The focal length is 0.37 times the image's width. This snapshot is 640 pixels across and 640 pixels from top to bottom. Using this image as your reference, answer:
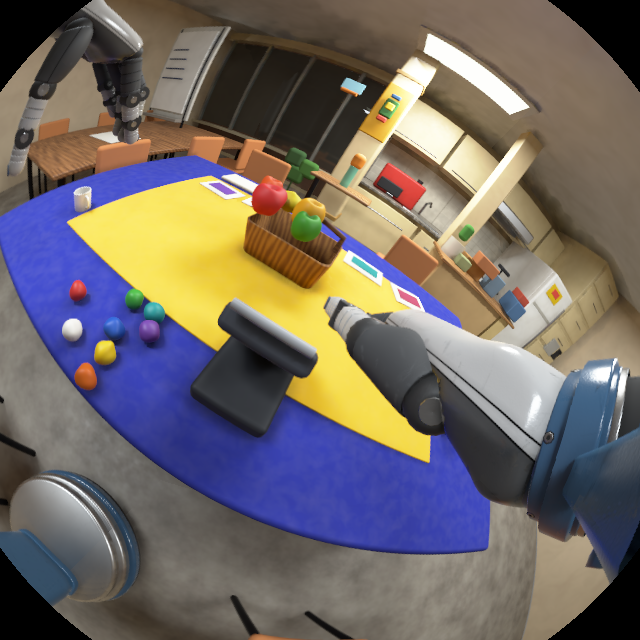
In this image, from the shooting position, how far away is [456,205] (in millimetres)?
3584

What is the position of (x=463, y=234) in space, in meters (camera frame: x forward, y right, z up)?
(2.286, 1.674, 0.997)

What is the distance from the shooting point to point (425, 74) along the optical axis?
1.431m

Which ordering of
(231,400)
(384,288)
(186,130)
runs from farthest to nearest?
(186,130) → (384,288) → (231,400)

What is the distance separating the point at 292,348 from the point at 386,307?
876mm

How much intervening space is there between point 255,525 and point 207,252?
4.181ft

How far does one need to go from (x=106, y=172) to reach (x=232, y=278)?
1.257 meters

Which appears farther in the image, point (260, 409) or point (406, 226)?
point (406, 226)

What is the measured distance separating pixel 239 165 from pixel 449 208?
3.686 meters

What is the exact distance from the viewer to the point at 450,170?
2830 millimetres

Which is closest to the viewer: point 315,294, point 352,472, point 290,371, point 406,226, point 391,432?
point 290,371

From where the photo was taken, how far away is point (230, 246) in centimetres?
89.9

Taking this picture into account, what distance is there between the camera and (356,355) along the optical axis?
139mm

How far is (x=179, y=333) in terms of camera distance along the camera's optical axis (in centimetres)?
56.6

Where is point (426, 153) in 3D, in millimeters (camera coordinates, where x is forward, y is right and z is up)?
(2801, 1668, 2607)

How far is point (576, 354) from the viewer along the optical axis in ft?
7.927

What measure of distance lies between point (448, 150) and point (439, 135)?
0.918 feet

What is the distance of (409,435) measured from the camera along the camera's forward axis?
70.4 cm

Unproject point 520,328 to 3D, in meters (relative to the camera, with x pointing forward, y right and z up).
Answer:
(2.789, 3.159, -0.134)

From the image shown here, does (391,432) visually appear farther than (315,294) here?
No

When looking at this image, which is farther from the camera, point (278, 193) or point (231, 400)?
point (278, 193)

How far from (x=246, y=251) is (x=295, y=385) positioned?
0.584 m

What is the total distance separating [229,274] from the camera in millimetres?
794
